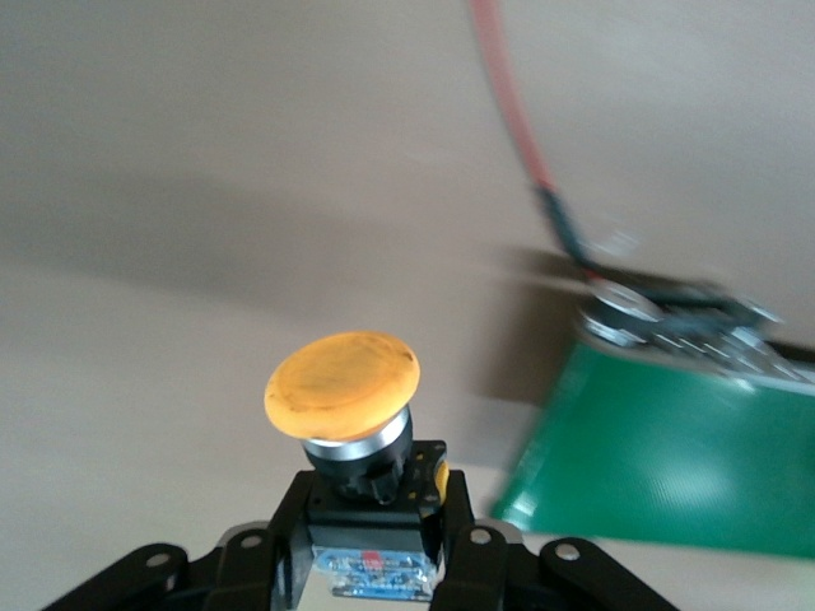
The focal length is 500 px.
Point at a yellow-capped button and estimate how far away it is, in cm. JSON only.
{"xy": [347, 382], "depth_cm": 12.0}
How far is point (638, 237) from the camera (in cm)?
28.8
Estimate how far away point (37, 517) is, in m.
0.397
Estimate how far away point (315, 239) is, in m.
0.279
